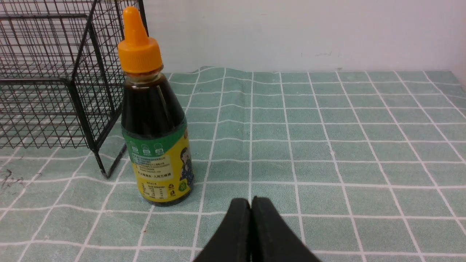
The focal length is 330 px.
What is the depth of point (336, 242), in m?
0.285
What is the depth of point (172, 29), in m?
0.548
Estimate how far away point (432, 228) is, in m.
0.299
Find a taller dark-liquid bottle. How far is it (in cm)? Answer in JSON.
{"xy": [155, 120], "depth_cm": 26.8}
